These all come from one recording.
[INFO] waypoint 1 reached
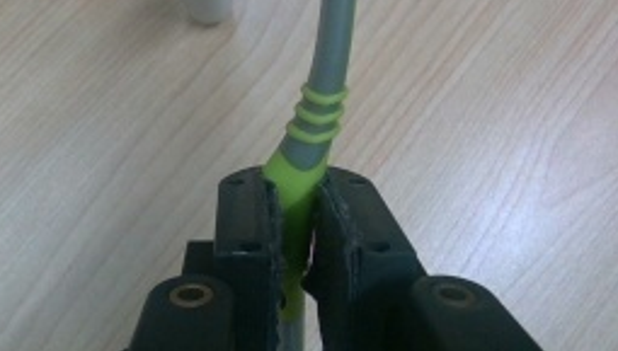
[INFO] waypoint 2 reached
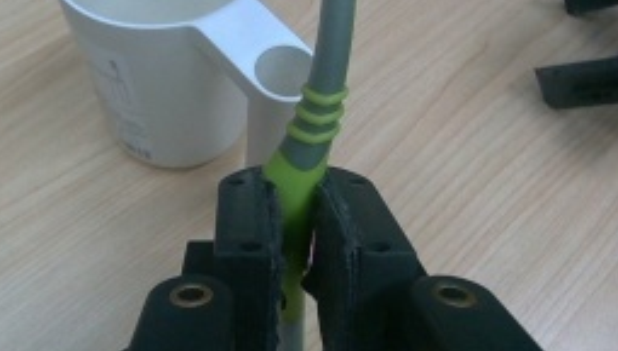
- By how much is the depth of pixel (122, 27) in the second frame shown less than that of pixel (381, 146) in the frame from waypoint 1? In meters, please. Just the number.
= 0.033
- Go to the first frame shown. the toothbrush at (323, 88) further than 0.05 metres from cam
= yes
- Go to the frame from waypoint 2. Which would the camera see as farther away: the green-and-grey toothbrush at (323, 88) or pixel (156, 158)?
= pixel (156, 158)
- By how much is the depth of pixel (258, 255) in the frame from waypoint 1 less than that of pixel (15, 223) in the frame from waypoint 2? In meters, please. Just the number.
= 0.144
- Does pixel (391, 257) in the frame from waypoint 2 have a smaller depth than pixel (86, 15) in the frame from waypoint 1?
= yes
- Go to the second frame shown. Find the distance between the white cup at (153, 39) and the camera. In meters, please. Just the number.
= 0.166
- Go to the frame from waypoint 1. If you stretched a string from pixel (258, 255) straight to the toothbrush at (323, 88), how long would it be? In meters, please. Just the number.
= 0.033
